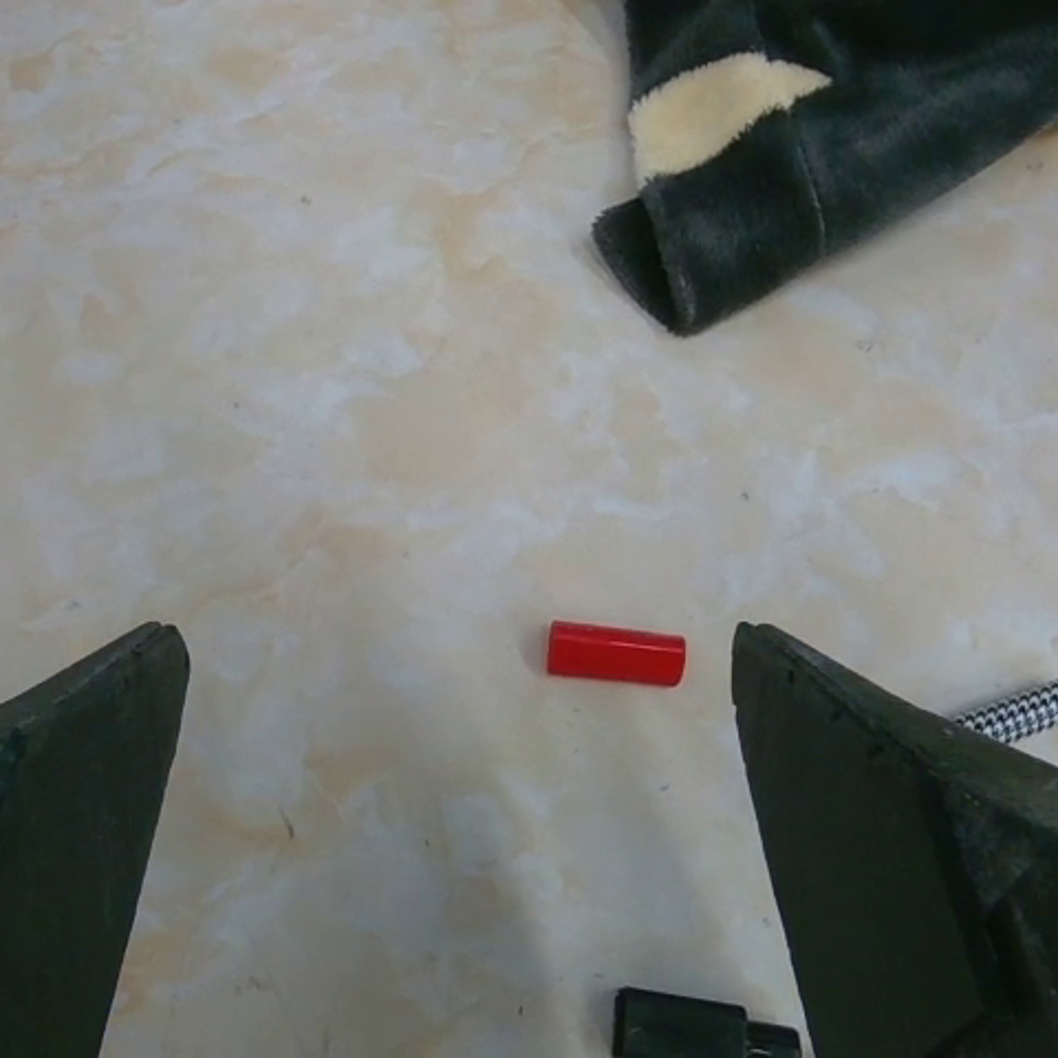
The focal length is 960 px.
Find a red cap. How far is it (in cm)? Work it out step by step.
Position in the image: (598, 651)
Edge pixels: (547, 647), (685, 661)
Span in the image = sqrt((685 - 547)^2 + (661 - 647)^2) = 139 px
Actual span ≈ 3.1 cm
Distance = focal length * actual span / span in the image = 960 * 3.1 / 139 = 21.4 cm
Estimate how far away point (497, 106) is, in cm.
31.5
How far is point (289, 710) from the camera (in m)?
0.22
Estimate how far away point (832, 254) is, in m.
0.27
